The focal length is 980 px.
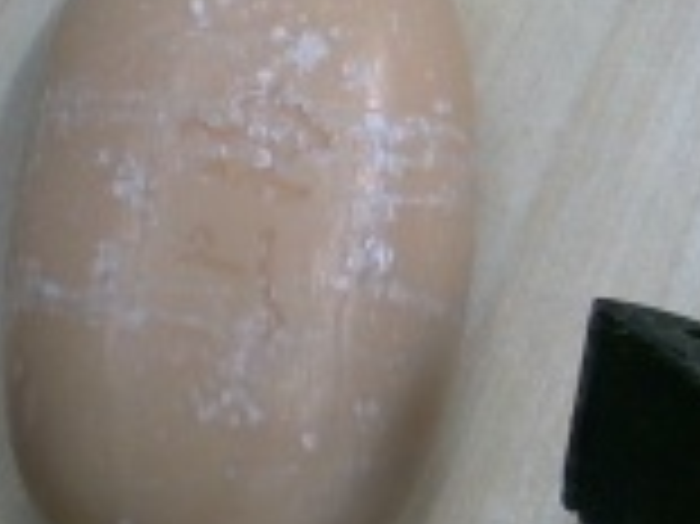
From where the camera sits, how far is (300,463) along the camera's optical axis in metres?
0.114

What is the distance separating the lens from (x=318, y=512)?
0.115m

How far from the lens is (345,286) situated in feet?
0.384

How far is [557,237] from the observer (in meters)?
0.150

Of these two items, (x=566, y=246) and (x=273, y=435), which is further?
(x=566, y=246)

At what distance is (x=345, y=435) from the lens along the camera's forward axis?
0.116 meters

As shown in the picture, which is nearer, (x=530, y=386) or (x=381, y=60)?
(x=381, y=60)

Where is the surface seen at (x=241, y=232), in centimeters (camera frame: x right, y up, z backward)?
(-1.3, 0.3, -11.5)

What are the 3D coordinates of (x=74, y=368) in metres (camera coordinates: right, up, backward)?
(-0.032, -0.012, -0.111)

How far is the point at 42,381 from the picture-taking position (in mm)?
112

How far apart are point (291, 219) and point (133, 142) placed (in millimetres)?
21

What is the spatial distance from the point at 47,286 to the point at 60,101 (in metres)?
0.024

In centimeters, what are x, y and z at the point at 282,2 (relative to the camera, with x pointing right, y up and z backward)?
(-0.9, 3.2, -12.2)

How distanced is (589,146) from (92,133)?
2.94 inches

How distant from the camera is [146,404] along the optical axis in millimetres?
111

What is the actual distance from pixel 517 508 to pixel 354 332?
4.4 centimetres

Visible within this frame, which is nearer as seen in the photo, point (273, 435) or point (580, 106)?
point (273, 435)

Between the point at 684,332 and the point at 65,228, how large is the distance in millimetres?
67

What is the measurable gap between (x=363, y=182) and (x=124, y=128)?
0.029 m

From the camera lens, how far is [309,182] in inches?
4.65

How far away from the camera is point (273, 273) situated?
0.115m
